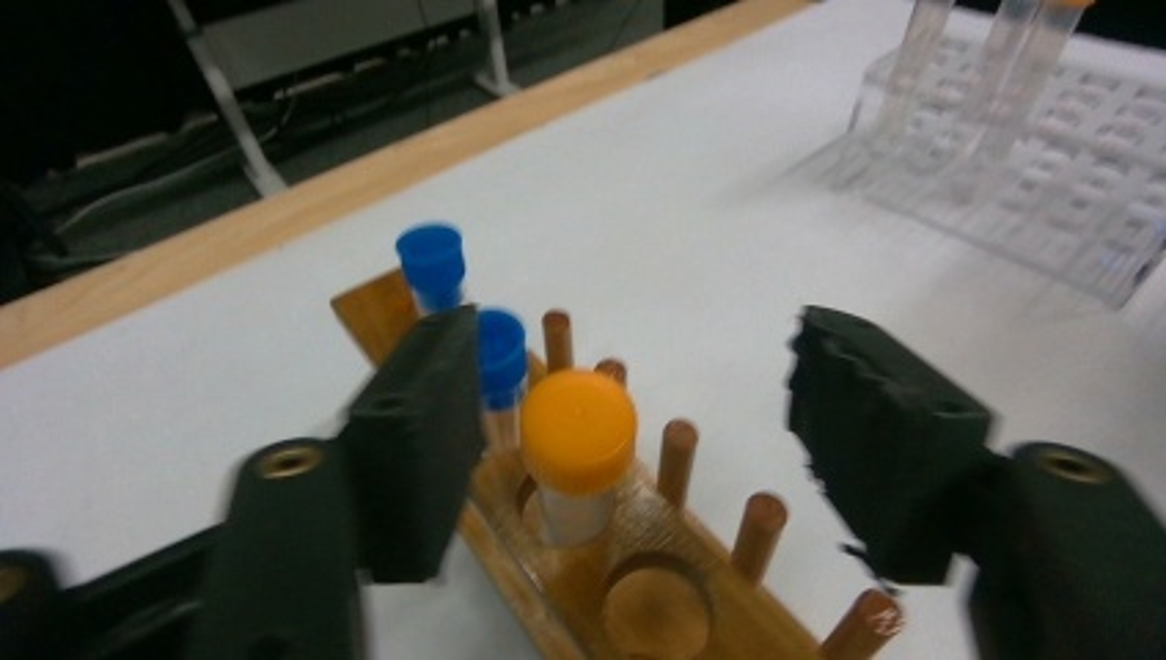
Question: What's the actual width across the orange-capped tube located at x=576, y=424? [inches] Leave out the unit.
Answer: 0.7

